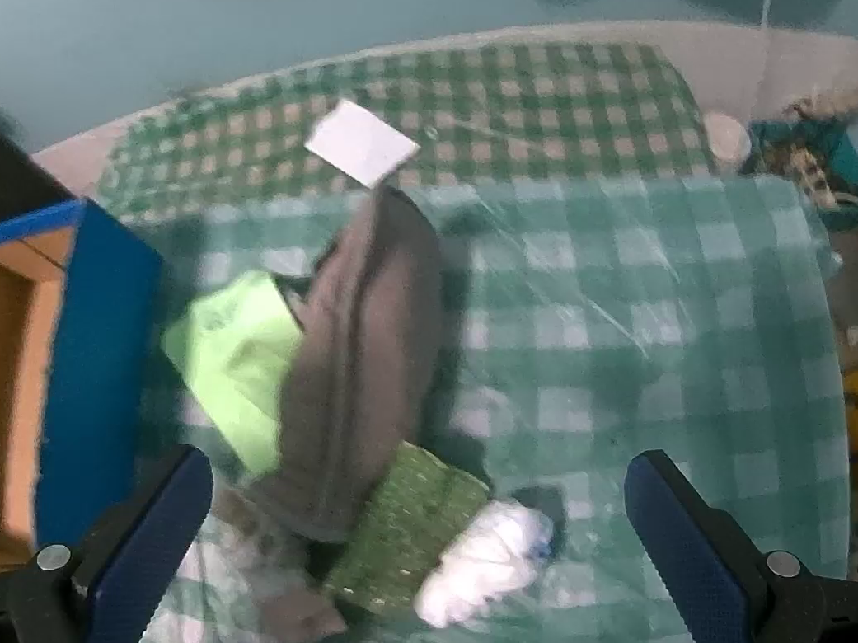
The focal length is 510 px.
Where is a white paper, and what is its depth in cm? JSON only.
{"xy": [351, 140], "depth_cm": 83.3}
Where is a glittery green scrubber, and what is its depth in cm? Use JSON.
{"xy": [424, 500], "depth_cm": 27.5}
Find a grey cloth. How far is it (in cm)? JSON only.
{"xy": [355, 386], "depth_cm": 27.6}
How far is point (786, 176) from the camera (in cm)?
95.2
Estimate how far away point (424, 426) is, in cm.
33.1
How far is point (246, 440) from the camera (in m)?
0.345
